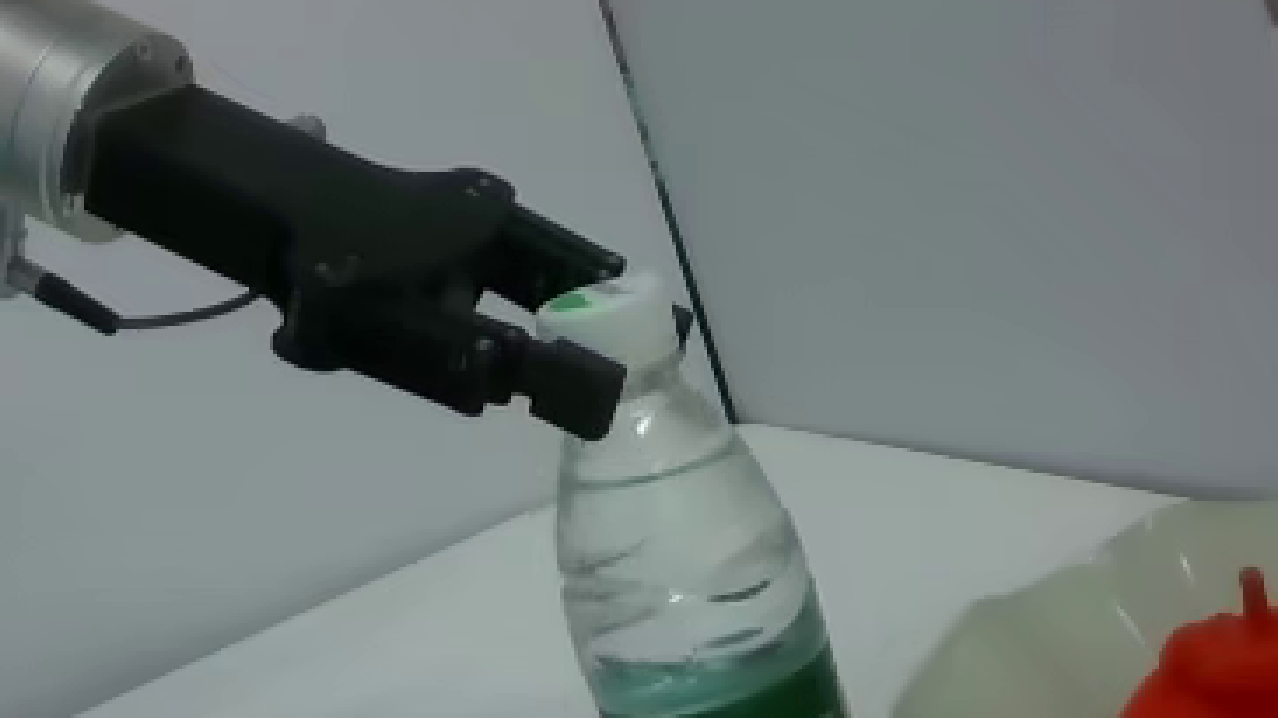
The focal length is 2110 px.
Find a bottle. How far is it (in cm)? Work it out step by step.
Pixel: (737, 702)
Edge pixels: (586, 678), (820, 607)
Size in the image = sqrt((820 - 586)^2 + (678 - 607)^2) = 245 px
True size: about 6.1 cm
Distance from the camera = focal length * true size / size in the image = 2110 * 6.1 / 245 = 52.5 cm
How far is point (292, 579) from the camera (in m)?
0.961
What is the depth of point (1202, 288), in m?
0.706
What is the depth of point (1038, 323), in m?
0.790
